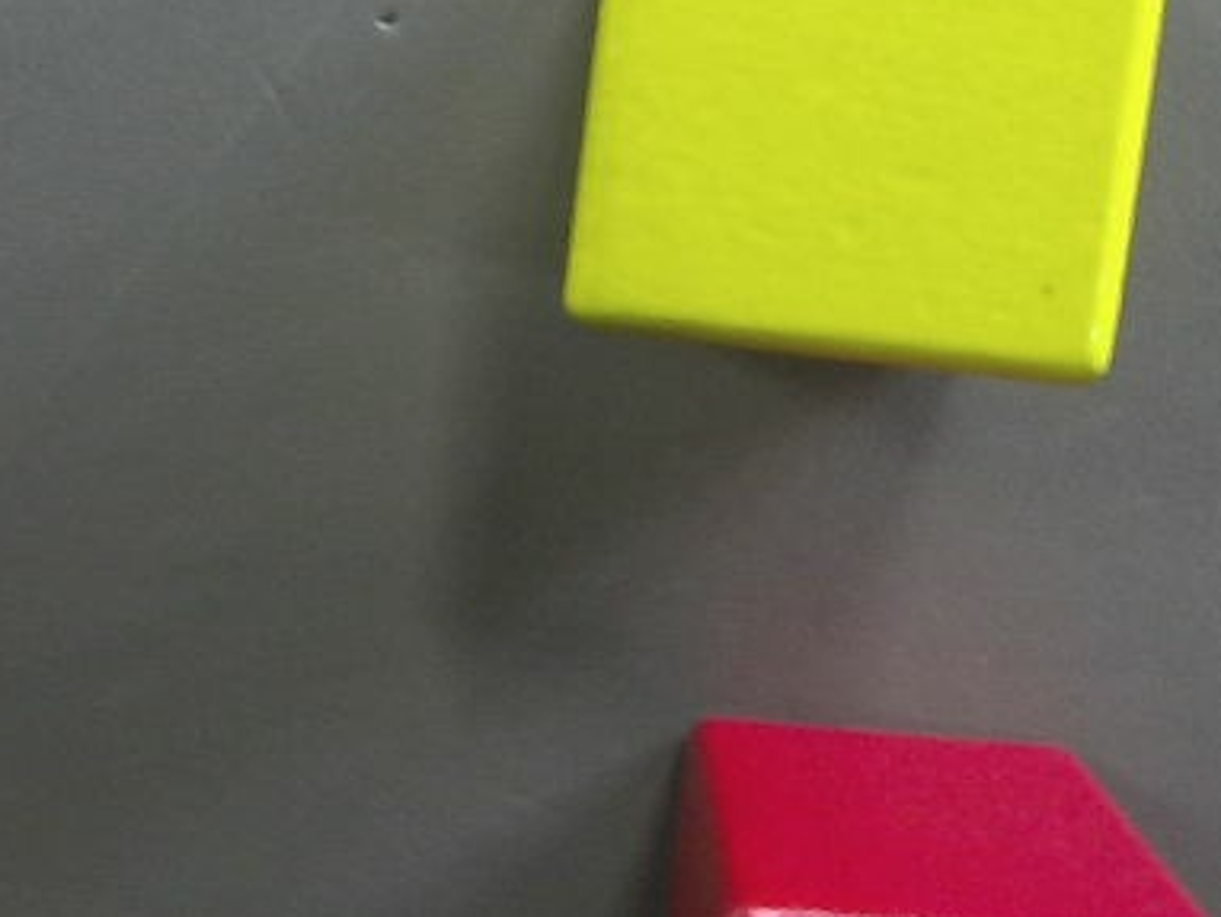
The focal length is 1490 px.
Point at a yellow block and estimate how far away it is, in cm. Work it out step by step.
Location: (874, 87)
Edges: (595, 49), (1150, 118)
Apparent size = sqrt((1150 - 595)^2 + (118 - 49)^2) = 559 px
Actual size: about 4.9 cm
Distance = focal length * actual size / apparent size = 1490 * 4.9 / 559 = 13.1 cm
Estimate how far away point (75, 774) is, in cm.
18.6
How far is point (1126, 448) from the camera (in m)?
0.18
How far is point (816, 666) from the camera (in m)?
0.18
